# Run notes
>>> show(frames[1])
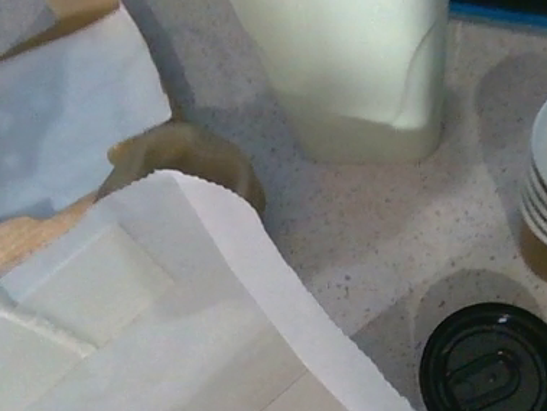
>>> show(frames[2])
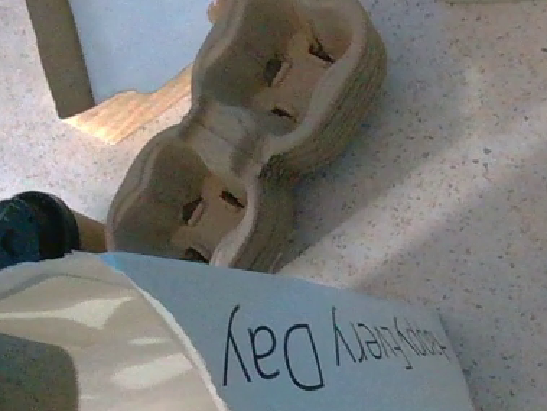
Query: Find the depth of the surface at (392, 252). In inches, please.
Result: Somewhere near 14.2 inches.
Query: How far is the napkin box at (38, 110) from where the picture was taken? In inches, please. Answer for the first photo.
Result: That's 22.4 inches.
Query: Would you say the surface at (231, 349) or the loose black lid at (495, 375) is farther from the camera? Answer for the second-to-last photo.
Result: The loose black lid at (495, 375) lies farther out.
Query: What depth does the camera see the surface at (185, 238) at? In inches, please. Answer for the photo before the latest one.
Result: Close to 7.5 inches.
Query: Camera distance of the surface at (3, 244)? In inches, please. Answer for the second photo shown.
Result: Its depth is about 15.1 inches.
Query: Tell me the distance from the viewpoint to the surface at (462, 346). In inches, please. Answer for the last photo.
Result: Roughly 12.8 inches.
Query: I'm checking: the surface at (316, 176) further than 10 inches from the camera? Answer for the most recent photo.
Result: Yes
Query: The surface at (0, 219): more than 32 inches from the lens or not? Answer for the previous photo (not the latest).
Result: No
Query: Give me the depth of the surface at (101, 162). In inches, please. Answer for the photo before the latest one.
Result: Around 20.5 inches.
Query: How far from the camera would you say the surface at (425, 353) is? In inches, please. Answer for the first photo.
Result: Somewhere near 13.4 inches.
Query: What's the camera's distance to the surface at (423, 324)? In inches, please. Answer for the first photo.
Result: Its depth is about 15.3 inches.
